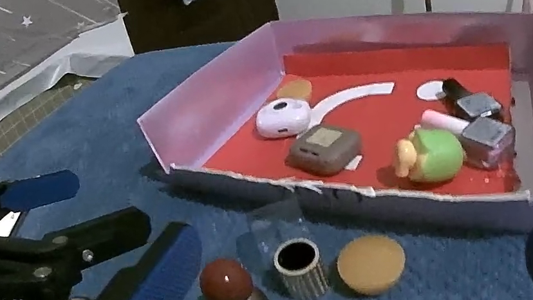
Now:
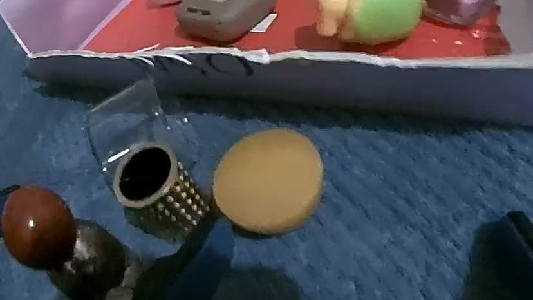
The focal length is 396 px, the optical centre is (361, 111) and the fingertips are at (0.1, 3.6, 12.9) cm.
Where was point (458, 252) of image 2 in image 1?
out of view
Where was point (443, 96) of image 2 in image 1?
[476, 217]
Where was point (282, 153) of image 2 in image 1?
[380, 249]
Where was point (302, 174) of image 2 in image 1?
[393, 260]
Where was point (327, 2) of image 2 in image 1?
[404, 156]
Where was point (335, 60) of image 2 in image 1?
[413, 196]
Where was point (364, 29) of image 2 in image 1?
[427, 175]
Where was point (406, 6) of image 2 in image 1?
[454, 158]
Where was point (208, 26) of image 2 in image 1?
[318, 163]
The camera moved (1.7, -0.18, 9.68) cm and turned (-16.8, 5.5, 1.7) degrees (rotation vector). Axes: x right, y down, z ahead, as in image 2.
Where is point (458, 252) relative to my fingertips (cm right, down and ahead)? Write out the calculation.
Same point in image 1: out of view, so can't triangulate
Estimated depth ≈ 11.5 cm
Right of the camera ≈ 3.0 cm
Down from the camera ≈ 4.4 cm
Offset = (right, down, depth) − fingertips = (3.0, 4.4, 11.5) − (0.1, 3.6, 12.9) = (2.9, 0.8, -1.4) cm
Between the fingers? maybe
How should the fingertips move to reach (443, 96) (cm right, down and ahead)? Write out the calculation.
Same point in image 1: (476, 217)
Lens distortion: too large to triangulate
Estimated depth ≈ 13.2 cm
Right of the camera = (x − centre x) × depth / focal length = (443 − 361) × 13.2 / 396 = 2.7 cm
Down from the camera = (y − centre y) × depth / focal length = (96 − 111) × 13.2 / 396 = -0.5 cm
Offset = (right, down, depth) − fingertips = (2.7, -0.5, 13.2) − (0.1, 3.6, 12.9) = (2.6, -4.1, 0.3) cm
Between the fingers? no
